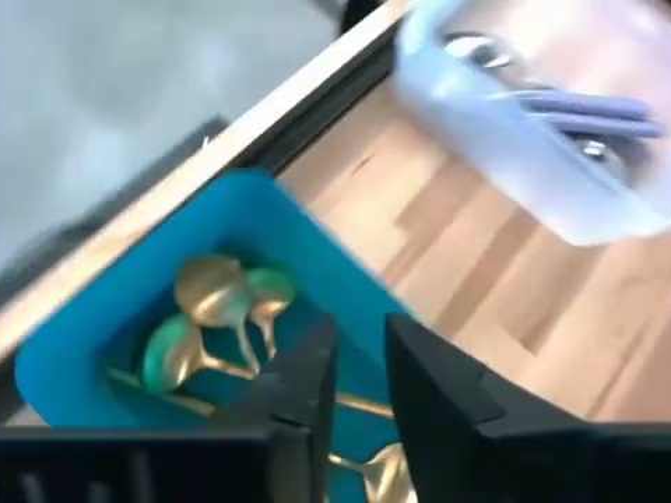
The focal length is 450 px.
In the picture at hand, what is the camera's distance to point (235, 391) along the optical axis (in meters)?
0.222

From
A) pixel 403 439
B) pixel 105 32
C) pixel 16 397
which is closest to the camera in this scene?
pixel 403 439

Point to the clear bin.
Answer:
[543,127]

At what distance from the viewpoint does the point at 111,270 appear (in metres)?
0.180

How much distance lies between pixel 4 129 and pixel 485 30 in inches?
41.77

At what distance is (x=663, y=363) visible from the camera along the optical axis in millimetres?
274

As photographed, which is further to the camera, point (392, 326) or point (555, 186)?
point (555, 186)

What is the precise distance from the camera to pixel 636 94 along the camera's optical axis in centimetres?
31.9

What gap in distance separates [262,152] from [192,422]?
14.9cm

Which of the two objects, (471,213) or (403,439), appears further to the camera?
(471,213)

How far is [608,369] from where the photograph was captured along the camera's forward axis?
26.7cm

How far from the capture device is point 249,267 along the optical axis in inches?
9.50

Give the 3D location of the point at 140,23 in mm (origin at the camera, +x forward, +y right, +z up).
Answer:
(1142, -500, 586)

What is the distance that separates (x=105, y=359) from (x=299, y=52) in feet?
3.809

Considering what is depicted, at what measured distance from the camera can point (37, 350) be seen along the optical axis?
0.159m

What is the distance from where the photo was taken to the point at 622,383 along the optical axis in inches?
10.46

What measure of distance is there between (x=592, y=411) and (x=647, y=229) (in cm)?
10.5

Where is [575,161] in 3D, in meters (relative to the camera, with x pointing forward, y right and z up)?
(0.245, 0.128, 0.048)
